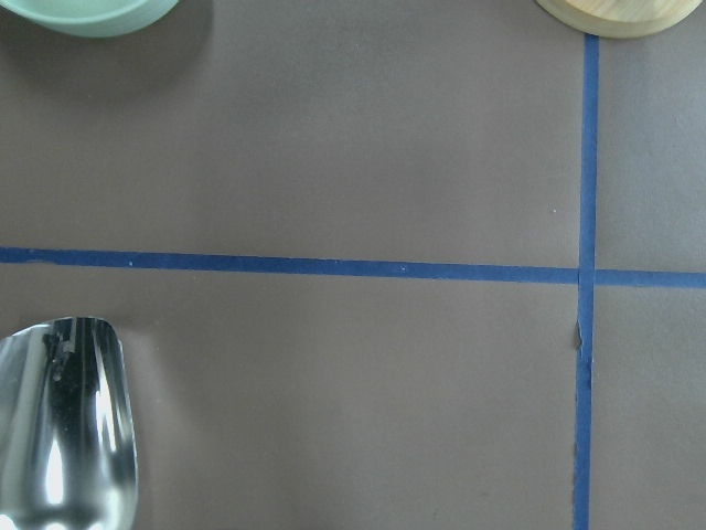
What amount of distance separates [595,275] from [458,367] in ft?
0.35

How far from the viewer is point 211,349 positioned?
0.32 metres

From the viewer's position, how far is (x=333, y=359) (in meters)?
0.32

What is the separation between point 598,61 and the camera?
33.7 cm

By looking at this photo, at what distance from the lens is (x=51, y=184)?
12.53 inches

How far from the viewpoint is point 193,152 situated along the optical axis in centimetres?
32.3

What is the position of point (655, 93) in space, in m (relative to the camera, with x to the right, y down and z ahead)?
(0.200, -0.113, 0.337)

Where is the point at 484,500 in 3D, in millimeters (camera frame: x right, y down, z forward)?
(82, 150, 322)

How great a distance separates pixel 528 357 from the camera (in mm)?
327

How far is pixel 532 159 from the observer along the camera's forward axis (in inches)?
13.07

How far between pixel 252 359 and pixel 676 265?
282mm

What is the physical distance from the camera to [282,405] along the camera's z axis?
319 millimetres

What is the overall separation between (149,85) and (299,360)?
19.8cm

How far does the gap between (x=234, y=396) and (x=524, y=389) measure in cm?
18.4

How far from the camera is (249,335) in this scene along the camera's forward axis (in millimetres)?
320

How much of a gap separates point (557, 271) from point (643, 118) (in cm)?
11.7

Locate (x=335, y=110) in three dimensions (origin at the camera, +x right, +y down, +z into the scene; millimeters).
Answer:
(-12, -98, 328)

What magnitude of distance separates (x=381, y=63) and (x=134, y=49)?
0.16m
